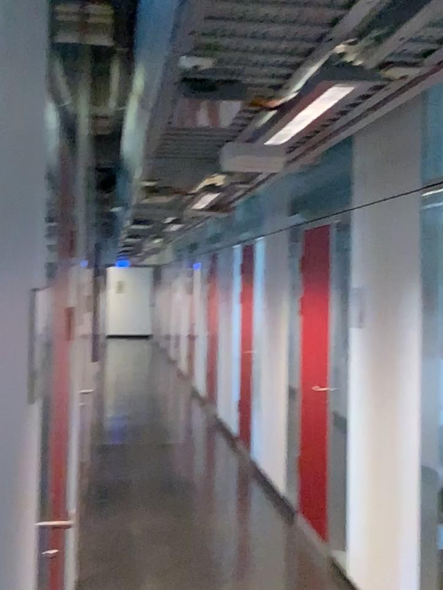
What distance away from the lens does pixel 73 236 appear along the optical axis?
3806 millimetres

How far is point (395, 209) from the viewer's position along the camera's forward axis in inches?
179

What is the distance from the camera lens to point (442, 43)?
2334 mm

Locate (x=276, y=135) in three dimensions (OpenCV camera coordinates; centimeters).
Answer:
(20, -58, 354)

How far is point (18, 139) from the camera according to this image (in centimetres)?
139

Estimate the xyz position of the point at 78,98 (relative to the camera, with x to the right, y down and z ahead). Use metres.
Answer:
(-0.59, -0.81, 4.07)

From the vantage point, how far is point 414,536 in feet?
14.0

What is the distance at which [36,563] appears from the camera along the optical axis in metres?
2.95

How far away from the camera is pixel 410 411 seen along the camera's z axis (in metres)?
4.35

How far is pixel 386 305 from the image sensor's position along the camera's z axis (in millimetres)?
4674

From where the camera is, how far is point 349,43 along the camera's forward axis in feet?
7.85
